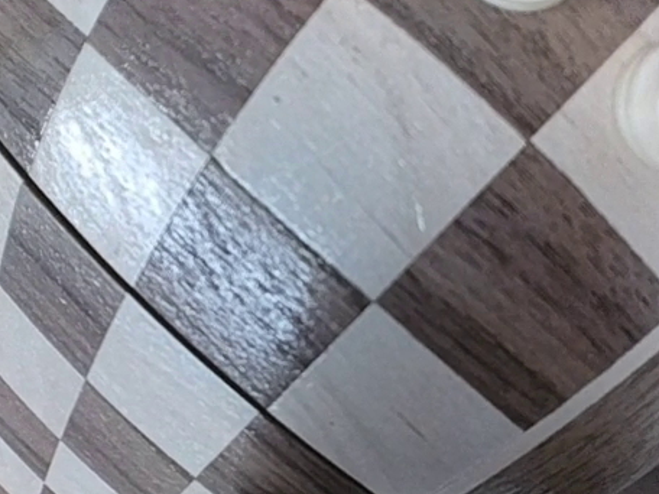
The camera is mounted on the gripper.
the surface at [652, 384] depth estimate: 57mm.
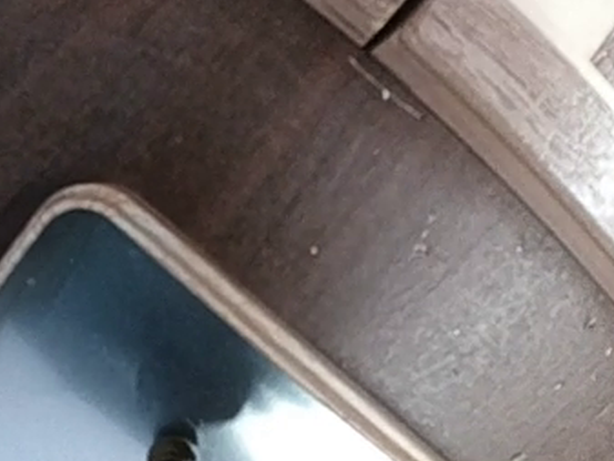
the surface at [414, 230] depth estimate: 126mm.
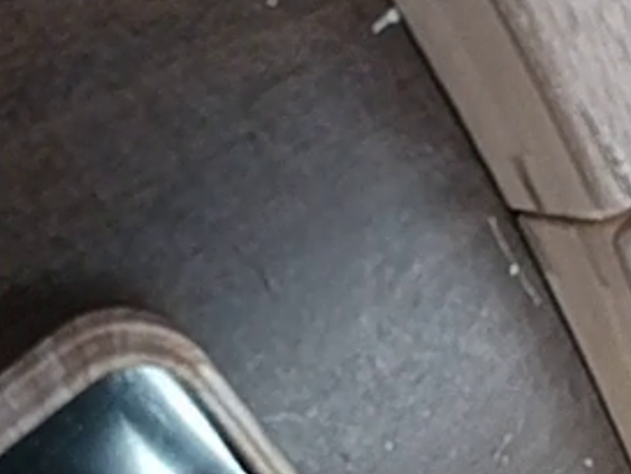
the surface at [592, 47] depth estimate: 93mm.
